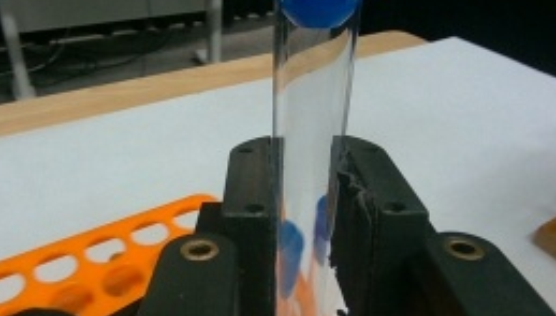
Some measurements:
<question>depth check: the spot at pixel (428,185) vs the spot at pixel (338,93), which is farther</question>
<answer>The spot at pixel (428,185)</answer>
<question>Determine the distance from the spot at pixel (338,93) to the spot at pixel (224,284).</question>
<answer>About 3.2 centimetres</answer>
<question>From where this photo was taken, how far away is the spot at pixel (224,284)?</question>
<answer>About 6.3 centimetres</answer>
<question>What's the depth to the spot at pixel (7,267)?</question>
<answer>About 19.9 centimetres</answer>
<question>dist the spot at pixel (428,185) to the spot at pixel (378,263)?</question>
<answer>About 30.5 centimetres</answer>
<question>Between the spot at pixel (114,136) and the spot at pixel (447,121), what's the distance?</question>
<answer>About 30.8 centimetres</answer>
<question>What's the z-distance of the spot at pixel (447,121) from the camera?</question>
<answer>About 45.5 centimetres</answer>
